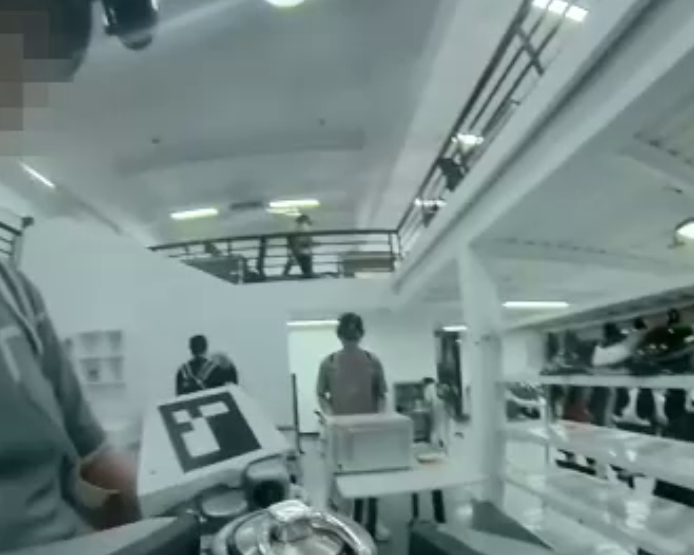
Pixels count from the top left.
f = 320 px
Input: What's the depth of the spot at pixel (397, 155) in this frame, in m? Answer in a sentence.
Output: Relative to the camera, the spot at pixel (397, 155) sits at a depth of 5.894 m.
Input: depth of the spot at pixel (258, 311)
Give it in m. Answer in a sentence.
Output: The spot at pixel (258, 311) sits 3.670 m from the camera.
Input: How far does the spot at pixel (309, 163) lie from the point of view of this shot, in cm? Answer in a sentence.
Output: From the lens, the spot at pixel (309, 163) is about 608.7 cm away.
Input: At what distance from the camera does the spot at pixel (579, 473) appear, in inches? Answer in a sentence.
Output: From where the picture was taken, the spot at pixel (579, 473) is about 79.8 in away.
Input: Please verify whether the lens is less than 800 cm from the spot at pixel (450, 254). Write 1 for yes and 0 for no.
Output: 1
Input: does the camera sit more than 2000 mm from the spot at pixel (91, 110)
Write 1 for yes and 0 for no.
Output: 1
